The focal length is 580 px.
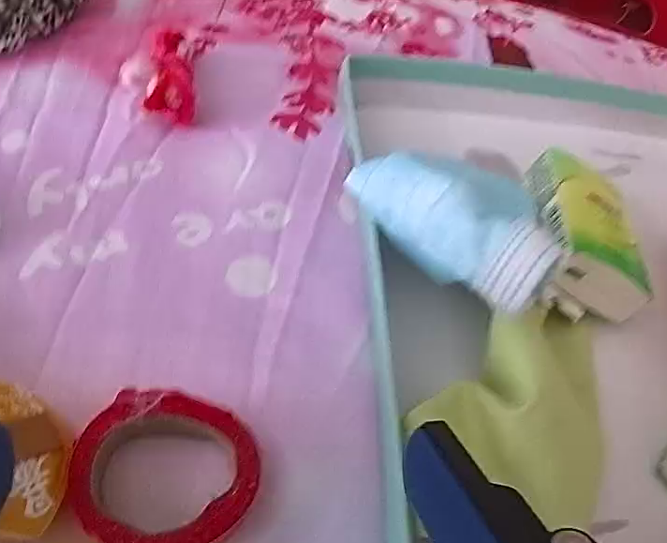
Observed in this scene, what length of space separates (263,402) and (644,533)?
157 mm

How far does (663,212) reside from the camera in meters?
0.277

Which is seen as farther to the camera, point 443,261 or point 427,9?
point 427,9

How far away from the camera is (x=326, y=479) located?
18.1 cm

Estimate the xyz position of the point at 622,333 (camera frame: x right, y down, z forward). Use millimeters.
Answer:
(128, 26, 230)

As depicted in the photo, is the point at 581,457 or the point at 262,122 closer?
the point at 581,457

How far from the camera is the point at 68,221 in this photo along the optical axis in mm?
220

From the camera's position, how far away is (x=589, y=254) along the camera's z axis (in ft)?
0.664

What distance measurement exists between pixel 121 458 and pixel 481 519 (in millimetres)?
129

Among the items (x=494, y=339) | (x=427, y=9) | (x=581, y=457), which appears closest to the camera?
(x=581, y=457)

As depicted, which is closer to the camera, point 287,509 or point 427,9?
point 287,509

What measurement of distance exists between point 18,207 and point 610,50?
0.396m

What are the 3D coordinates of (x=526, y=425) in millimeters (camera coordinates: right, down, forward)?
(59, 45, 163)

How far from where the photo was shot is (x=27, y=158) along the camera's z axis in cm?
23.6

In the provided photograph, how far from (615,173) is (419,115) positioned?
4.53 inches

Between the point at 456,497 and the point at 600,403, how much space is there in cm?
14.7

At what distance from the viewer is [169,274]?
0.701 feet

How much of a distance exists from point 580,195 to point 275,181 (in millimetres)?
131

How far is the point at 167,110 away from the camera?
9.75 inches

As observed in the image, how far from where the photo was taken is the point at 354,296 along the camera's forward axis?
0.729ft

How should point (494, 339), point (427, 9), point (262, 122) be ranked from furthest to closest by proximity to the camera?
point (427, 9), point (262, 122), point (494, 339)

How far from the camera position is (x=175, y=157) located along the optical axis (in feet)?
0.818

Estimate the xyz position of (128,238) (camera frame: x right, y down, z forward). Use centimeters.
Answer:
(-8.1, -1.3, 22.0)
